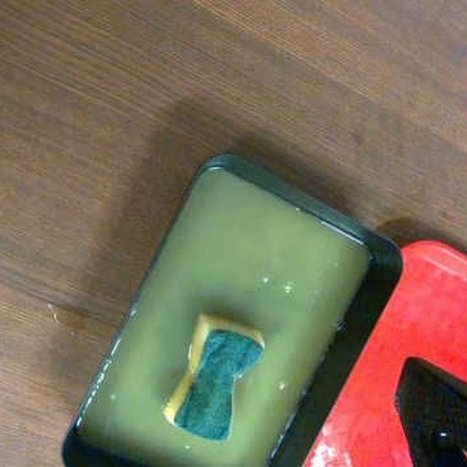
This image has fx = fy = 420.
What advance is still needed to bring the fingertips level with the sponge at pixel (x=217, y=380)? 18.0 centimetres
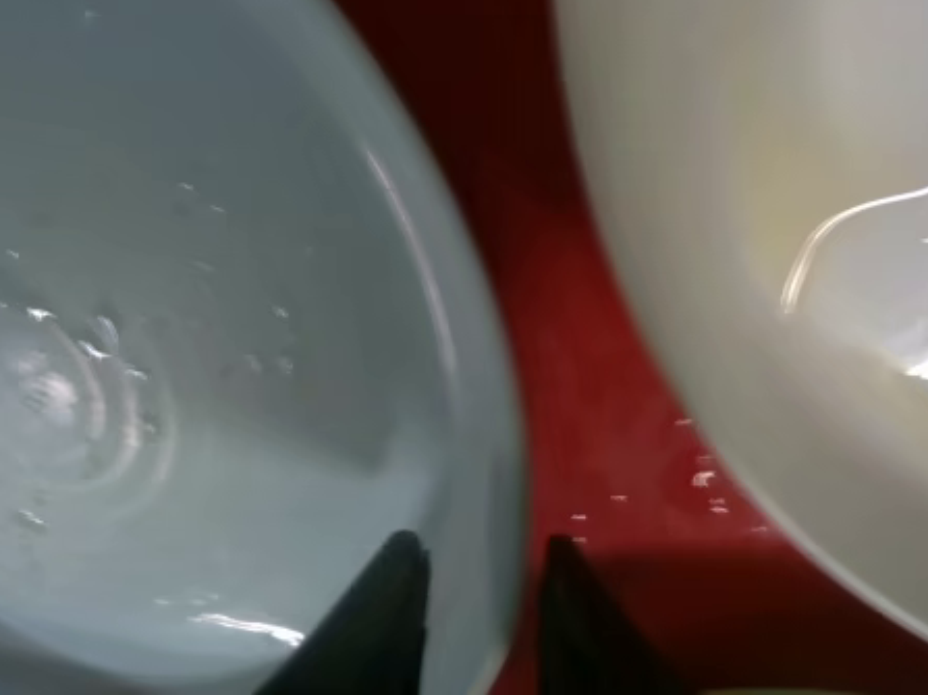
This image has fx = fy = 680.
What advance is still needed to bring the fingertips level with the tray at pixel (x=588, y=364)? 1.6 centimetres
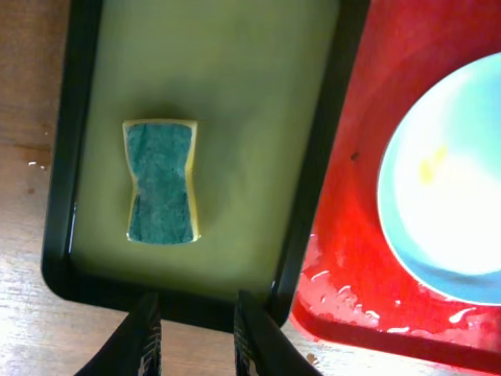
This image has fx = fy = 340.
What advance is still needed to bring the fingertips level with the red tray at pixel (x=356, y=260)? 15.2 centimetres
